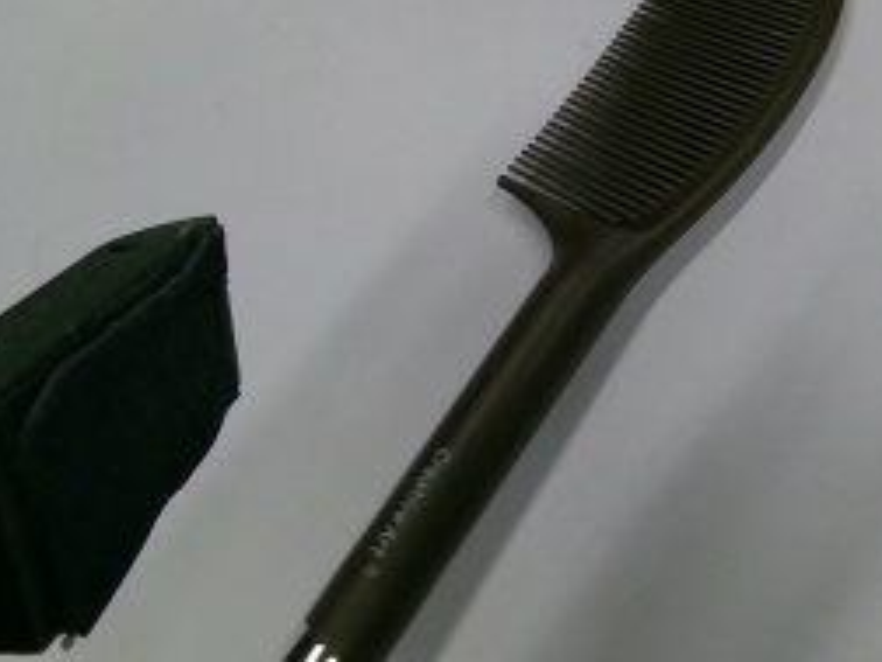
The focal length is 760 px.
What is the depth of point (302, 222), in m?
0.210
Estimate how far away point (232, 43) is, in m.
0.240
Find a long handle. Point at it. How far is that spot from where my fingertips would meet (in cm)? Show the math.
Where the fingertips would meet: pixel (618, 292), depth ≈ 11.4 cm
Long handle: pixel (390, 569), depth ≈ 15.9 cm
Forward = object depth − fingertip depth = 15.9 − 11.4 = 4.5 cm
Right of the fingertips ≈ -4.4 cm
Down from the fingertips ≈ 6.1 cm
Distance = √(forward² + right² + down²) = √(4.5² + (-4.4)² + 6.1²) = 8.8 cm
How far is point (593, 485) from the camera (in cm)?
16.7
